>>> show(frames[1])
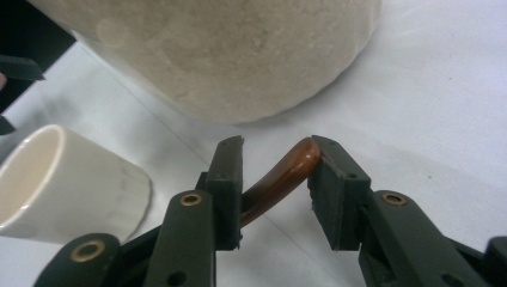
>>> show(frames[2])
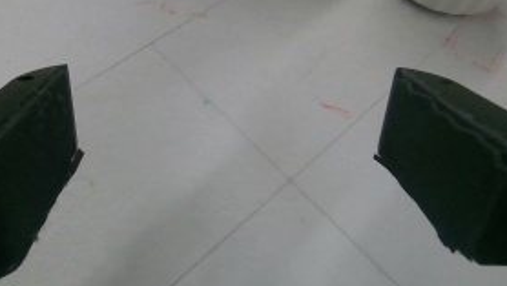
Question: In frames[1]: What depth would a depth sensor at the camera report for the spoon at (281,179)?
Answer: 9.0 centimeters.

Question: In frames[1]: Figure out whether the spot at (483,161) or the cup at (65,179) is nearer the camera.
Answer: The spot at (483,161) is nearer.

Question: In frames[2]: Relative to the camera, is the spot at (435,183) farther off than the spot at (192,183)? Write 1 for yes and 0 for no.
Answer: 0

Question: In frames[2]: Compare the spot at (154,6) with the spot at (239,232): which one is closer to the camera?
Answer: The spot at (239,232) is closer to the camera.

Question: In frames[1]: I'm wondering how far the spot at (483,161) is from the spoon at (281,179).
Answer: Around 8.8 centimeters.

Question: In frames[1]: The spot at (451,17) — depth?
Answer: The spot at (451,17) sits about 14.5 centimeters away.

